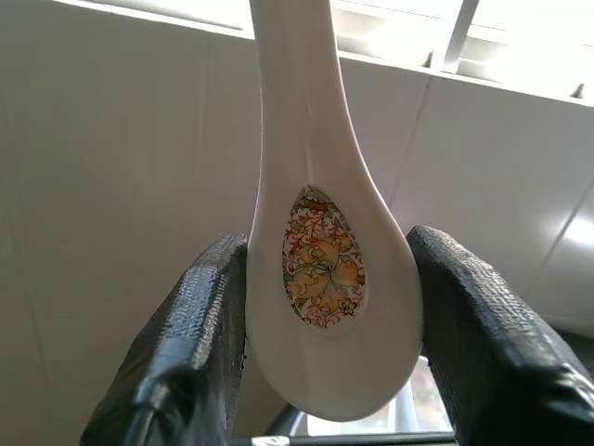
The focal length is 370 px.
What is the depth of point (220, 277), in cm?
7.5
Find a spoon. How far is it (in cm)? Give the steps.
Pixel: (320, 269)
Opposite edges: (334, 37), (334, 420)
Size in the image = 420 - 37 = 383 px
Actual size ≈ 9.0 cm
Depth = focal length * actual size / size in the image = 370 * 9.0 / 383 = 8.7 cm
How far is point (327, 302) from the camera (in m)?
0.09
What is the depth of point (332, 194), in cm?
8.8
